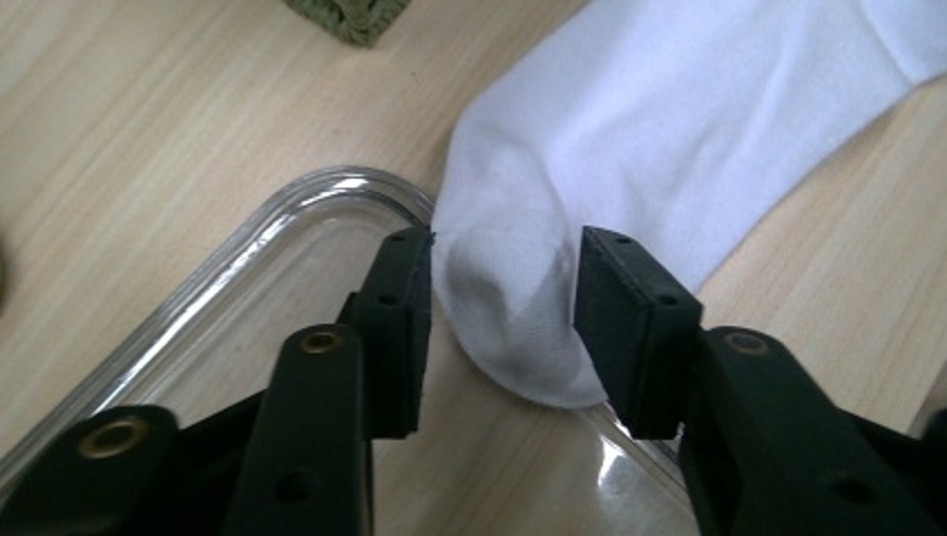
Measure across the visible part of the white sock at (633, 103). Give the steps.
Real size ≈ 7.7 cm
Edges: (561, 28), (752, 225)
Apparent size = sqrt((752 - 561)^2 + (225 - 28)^2) = 274 px
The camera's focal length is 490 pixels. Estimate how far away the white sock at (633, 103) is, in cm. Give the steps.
Depth = focal length * real size / apparent size = 490 * 7.7 / 274 = 13.8 cm
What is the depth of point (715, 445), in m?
0.069
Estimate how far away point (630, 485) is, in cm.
12.0
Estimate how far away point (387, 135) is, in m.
0.137
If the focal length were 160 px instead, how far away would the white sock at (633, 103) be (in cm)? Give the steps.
Depth = focal length * real size / apparent size = 160 * 7.7 / 274 = 4.5 cm
